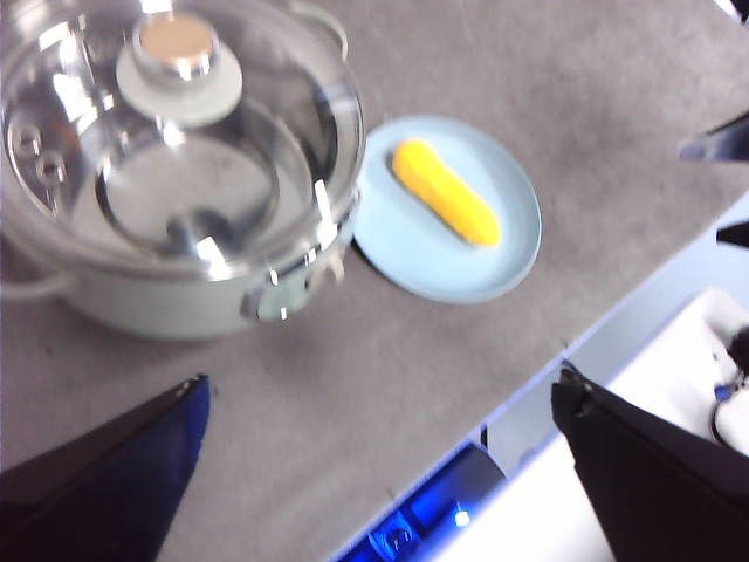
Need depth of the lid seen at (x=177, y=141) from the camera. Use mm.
about 446 millimeters
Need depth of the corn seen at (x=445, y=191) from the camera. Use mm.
about 505 millimeters
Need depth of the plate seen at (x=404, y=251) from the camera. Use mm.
about 498 millimeters
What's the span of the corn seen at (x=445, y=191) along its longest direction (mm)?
about 137 millimeters
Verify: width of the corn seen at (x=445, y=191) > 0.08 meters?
no
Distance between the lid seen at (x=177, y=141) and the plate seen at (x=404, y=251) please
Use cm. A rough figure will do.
about 22 centimeters
